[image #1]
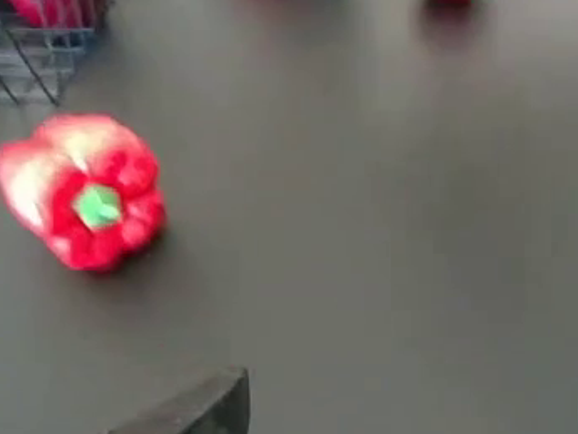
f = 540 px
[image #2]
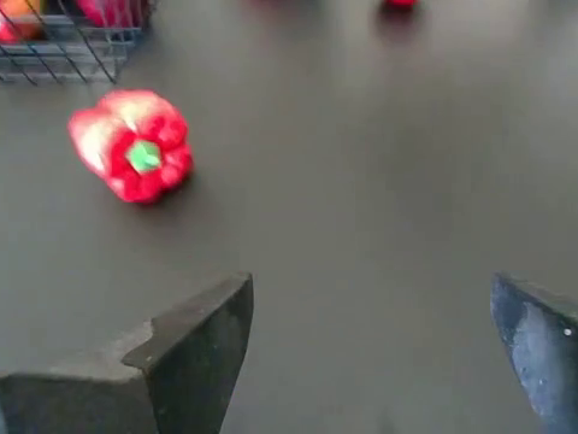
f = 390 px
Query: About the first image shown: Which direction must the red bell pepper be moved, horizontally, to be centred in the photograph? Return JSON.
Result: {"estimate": "right"}
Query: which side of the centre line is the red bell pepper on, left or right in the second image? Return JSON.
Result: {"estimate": "left"}
